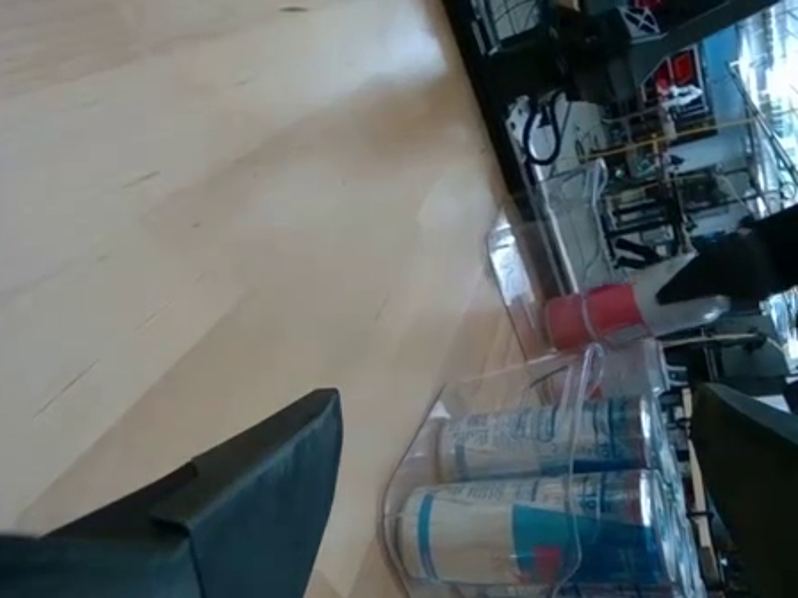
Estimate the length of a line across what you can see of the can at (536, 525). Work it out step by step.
True span ≈ 5.4 cm
Edges: (533, 479), (542, 593)
Span in the image = √((542 − 533)² + (593 − 479)²) = 114 px
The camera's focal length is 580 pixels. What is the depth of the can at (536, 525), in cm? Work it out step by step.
Depth = focal length × true span / span in the image = 580 × 5.4 / 114 = 27.5 cm
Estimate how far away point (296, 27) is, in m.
0.318
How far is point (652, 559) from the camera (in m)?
0.260
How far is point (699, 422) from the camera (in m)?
0.103
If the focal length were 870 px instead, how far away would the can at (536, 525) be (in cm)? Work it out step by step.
Depth = focal length × true span / span in the image = 870 × 5.4 / 114 = 41.2 cm
